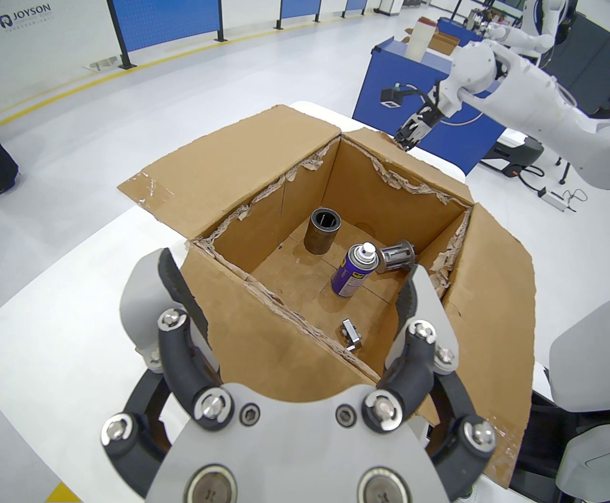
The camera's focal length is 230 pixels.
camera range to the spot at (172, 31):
2.37 meters
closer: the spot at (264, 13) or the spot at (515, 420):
the spot at (515, 420)
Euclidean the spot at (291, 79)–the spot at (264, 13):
1.86 meters
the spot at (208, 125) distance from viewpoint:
1.80 meters
